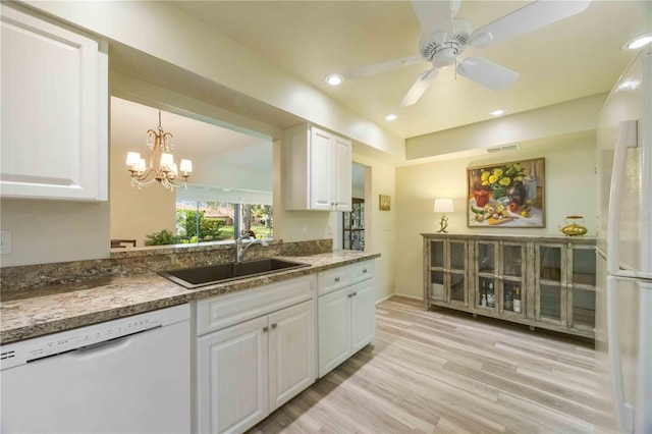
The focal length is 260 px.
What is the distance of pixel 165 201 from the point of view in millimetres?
5176

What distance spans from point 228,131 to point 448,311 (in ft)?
13.0

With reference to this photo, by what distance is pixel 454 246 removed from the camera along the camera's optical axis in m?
3.43

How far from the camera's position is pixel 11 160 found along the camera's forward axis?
1017 mm

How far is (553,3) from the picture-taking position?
1.06 metres

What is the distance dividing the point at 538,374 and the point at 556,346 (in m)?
0.70

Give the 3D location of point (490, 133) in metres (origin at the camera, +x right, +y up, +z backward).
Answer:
(1.96, 0.99, -3.04)

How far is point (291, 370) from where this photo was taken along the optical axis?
5.60 ft

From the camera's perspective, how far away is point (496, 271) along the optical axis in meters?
3.04

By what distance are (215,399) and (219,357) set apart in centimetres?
21

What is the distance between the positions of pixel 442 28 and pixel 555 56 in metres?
1.25

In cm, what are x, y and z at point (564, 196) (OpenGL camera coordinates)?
(276, 24, -295)

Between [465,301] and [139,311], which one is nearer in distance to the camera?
[139,311]

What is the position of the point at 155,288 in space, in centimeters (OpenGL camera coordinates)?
(-84, -35, -125)

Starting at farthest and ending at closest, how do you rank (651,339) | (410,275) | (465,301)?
(410,275)
(465,301)
(651,339)

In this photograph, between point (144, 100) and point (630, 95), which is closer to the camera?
point (630, 95)

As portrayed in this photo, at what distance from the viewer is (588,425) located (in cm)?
159

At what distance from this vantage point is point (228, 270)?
1.99m

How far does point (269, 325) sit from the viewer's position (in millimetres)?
1566

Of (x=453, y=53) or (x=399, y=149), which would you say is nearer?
(x=453, y=53)

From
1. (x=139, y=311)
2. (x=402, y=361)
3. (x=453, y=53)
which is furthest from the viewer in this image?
(x=402, y=361)

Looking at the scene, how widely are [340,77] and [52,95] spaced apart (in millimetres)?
1775

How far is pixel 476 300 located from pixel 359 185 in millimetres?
4914
